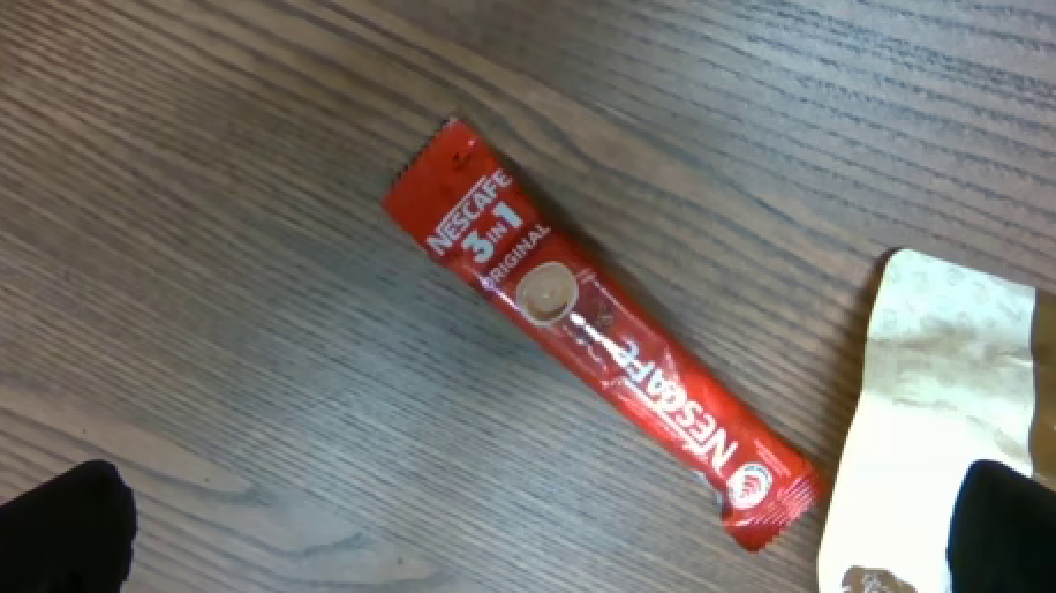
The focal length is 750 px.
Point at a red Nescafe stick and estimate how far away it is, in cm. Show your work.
Position in the image: (459, 204)
Edge pixels: (416, 158), (787, 525)
Span in pixels = sqrt((787 - 416)**2 + (525 - 158)**2) = 522 px
Real span ~ 15.5 cm
Distance from the camera = focal length * real span / span in pixels = 750 * 15.5 / 522 = 22.3 cm
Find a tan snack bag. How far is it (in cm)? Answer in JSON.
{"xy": [1027, 379], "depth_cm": 20.4}
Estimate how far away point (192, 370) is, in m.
0.242
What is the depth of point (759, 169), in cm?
20.7
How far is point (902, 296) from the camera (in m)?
0.211
